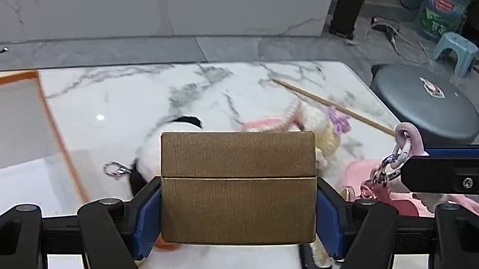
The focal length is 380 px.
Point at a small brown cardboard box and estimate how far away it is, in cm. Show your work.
Pixel: (228, 187)
Edge pixels: (161, 188), (316, 188)
Apparent span = 316 - 161 = 155 px
True span ≈ 5.4 cm
Depth = focal length × true span / apparent span = 380 × 5.4 / 155 = 13.2 cm
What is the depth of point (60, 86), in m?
0.493
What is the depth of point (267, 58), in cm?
152.3
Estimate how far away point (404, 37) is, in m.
2.048
